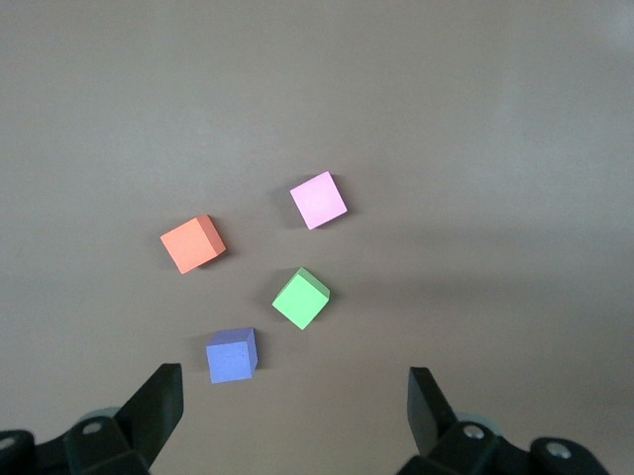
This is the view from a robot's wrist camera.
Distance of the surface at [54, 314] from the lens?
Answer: Looks like 24 inches.
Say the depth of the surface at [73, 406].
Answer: It's about 25 inches away.
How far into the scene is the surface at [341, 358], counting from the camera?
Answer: Roughly 25 inches from the viewpoint.
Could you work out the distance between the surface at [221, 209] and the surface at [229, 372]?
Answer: Best guess: 10 inches.
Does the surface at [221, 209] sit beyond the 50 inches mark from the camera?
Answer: No.
